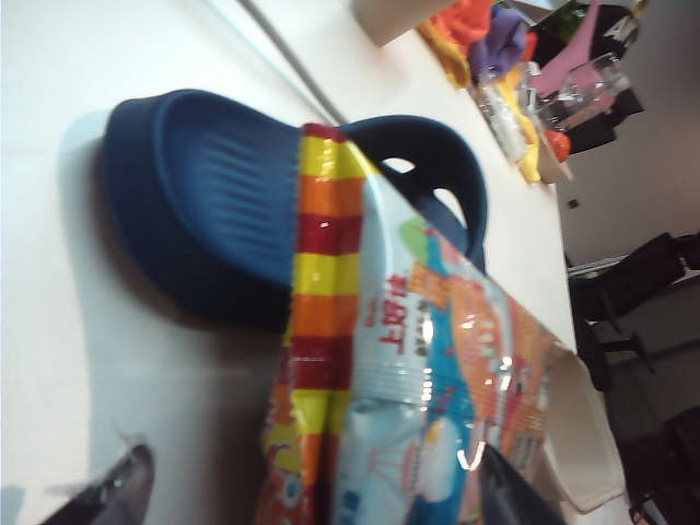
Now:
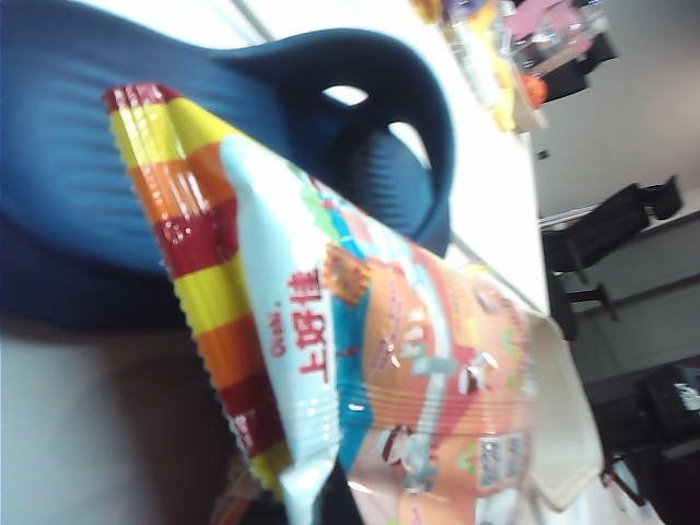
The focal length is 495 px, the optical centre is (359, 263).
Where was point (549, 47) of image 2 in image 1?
[574, 104]
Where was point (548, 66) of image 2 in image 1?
[573, 121]
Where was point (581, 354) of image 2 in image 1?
[617, 409]
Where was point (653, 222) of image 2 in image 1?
[688, 272]
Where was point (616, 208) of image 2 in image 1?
[648, 257]
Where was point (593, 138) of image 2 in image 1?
[623, 188]
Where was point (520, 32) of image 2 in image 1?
[544, 91]
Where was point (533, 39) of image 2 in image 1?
[558, 98]
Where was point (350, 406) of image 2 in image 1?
[416, 380]
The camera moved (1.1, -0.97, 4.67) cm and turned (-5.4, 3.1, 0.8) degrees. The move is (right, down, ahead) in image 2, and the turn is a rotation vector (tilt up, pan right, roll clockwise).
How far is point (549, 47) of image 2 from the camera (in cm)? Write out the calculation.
Same point in image 1: (574, 104)
Lens distortion: small
Without the rotation = (574, 104) rotated by (5.4, -3.1, -0.8) degrees = (547, 52)
Disparity in y = 52 - 47 = 5 px, too small to triangulate
Depth by eye ~ 126.9 cm
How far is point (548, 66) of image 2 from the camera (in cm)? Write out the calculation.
Same point in image 1: (573, 121)
Lens distortion: small
Without the rotation = (573, 121) rotated by (5.4, -3.1, -0.8) degrees = (546, 70)
Disparity in y = 70 - 66 = 4 px, too small to triangulate
Depth by eye ~ 129.7 cm
